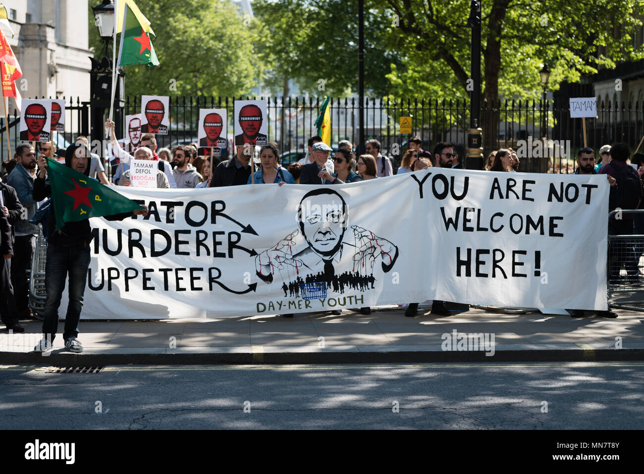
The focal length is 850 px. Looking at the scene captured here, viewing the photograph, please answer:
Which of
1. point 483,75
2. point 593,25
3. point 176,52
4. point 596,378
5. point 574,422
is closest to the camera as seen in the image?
point 574,422

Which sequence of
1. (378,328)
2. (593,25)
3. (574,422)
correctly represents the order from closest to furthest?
1. (574,422)
2. (378,328)
3. (593,25)

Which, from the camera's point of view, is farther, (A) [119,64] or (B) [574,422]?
(A) [119,64]

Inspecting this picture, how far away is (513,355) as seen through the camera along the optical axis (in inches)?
306

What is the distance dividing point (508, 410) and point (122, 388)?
2.94 m

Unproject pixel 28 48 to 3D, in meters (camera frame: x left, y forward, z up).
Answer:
(14.24, 41.28, 9.13)

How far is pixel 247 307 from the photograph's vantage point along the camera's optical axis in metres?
9.29

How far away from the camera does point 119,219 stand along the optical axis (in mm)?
8062

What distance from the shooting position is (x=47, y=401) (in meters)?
6.20

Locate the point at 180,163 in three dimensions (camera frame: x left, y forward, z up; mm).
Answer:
(2207, 13273, 1152)

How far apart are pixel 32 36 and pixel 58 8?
18.4 feet

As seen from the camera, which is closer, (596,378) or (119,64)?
(596,378)

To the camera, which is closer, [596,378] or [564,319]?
[596,378]

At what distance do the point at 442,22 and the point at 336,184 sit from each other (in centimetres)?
1606

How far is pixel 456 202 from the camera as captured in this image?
950 cm

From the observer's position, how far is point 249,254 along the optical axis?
9344 millimetres

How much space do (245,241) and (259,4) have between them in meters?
29.6

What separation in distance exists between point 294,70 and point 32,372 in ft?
104

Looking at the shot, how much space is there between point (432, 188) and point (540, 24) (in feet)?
52.6

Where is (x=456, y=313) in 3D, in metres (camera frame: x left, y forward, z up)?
(-1.58, 9.98, -0.90)

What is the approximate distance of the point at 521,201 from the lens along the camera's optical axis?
960 cm

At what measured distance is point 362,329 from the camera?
8.79 m

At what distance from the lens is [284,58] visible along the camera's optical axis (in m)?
37.7
